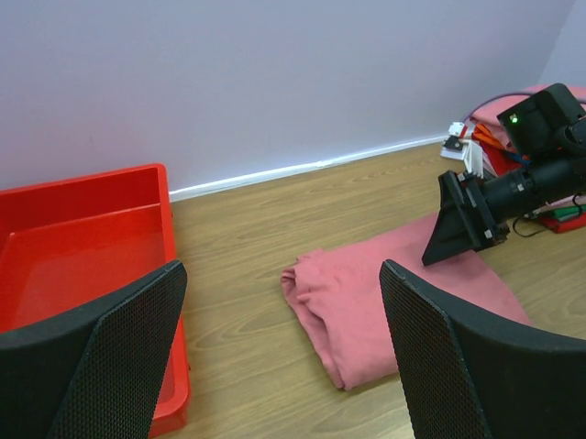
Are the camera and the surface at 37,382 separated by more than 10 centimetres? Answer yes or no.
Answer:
No.
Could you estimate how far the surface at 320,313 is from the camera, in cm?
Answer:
Around 45.1 centimetres.
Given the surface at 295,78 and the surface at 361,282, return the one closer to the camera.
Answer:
The surface at 361,282.
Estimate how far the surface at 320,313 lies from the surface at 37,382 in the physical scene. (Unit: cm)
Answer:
Around 40.4 centimetres.
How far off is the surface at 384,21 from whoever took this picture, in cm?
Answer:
Around 63.4 centimetres.
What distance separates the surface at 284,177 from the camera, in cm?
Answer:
Around 72.7 centimetres.
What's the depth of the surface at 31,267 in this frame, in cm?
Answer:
Around 55.0 centimetres.
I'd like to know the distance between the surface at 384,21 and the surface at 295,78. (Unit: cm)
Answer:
Around 18.6 centimetres.
